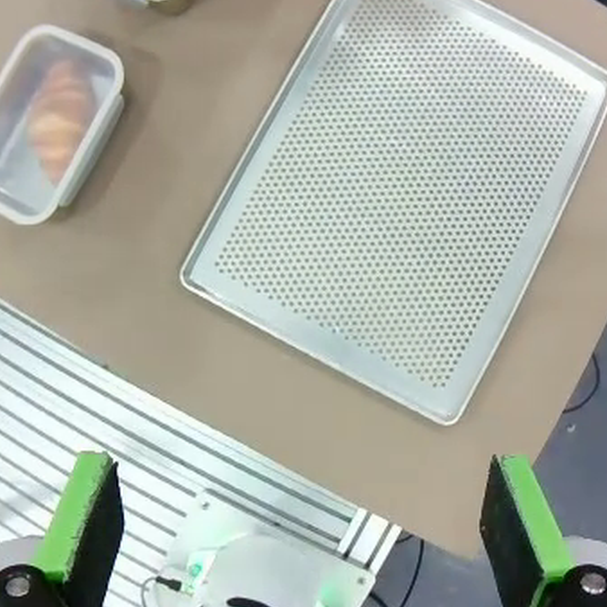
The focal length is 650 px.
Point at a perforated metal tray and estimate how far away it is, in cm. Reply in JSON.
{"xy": [378, 232], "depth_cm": 63.1}
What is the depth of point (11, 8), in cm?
66.7
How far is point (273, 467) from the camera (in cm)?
76.0
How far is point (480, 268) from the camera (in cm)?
62.4
